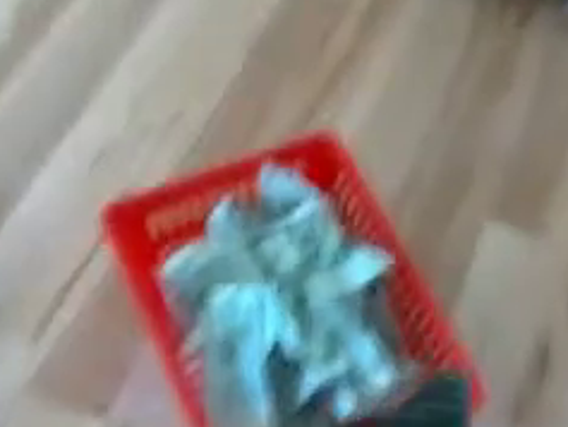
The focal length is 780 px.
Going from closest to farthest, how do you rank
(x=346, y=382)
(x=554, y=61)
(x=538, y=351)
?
(x=346, y=382), (x=538, y=351), (x=554, y=61)

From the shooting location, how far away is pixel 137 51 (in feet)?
1.530

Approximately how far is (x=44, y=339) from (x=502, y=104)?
27.3 centimetres

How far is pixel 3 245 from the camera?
0.408 metres

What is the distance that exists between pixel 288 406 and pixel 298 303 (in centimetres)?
4.6

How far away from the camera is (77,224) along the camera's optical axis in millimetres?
413

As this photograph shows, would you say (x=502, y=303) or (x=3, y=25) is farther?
(x=3, y=25)

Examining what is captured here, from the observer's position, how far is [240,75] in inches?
18.09

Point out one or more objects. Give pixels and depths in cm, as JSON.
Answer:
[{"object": "basket", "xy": [156, 293], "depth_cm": 35.0}]

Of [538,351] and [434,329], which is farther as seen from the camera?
[538,351]

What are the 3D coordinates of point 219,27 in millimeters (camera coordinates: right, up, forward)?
(-33, 105, 476)

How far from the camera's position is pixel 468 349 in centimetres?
37.5

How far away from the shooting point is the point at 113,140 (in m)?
0.437

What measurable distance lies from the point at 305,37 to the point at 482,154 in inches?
4.94

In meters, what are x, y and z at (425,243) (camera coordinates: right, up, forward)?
(0.074, -0.016, 0.406)

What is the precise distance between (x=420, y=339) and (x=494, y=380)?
0.060 meters

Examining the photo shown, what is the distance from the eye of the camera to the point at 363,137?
43.9 cm

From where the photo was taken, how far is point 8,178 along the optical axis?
1.399ft
